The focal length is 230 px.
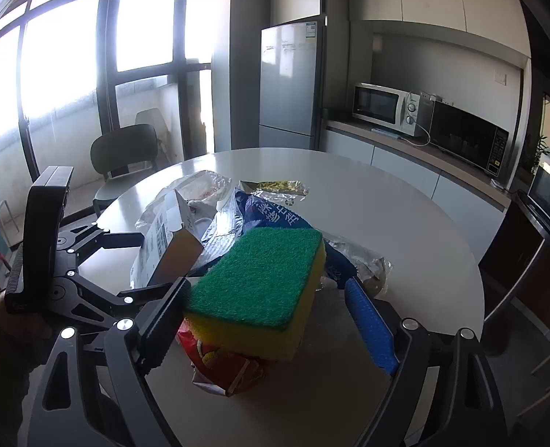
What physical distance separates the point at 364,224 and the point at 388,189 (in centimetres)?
19.6

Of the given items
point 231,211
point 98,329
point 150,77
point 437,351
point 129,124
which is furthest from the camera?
point 129,124

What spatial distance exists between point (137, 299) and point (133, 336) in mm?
92

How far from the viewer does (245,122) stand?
160.3 cm

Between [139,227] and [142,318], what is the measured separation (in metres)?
0.239

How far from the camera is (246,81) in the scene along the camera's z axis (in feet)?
4.659

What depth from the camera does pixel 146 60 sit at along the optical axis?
1.235 metres

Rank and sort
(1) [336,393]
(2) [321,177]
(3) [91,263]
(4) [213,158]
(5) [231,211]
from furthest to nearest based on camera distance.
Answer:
(4) [213,158], (2) [321,177], (3) [91,263], (5) [231,211], (1) [336,393]

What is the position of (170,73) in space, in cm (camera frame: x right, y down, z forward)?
(-86.0, -125.5, 142.4)

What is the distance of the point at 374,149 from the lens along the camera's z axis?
1052mm

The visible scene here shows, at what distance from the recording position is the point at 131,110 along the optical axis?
163.9 centimetres

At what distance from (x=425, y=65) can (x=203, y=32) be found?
5.872 feet

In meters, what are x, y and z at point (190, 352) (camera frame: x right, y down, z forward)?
(-0.046, 0.071, 0.102)

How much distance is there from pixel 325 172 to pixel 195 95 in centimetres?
173.0

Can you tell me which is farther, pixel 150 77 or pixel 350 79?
pixel 150 77

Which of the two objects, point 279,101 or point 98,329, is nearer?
point 98,329

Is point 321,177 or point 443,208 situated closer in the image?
point 321,177

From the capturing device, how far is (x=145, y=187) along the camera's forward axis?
1.508 feet

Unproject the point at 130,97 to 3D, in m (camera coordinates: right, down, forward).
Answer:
(-1.339, -1.176, 1.524)

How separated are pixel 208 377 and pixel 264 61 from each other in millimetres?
1646

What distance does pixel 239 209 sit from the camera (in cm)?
20.8

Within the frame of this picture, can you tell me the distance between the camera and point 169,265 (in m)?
0.171

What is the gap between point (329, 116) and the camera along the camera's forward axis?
119.4 cm
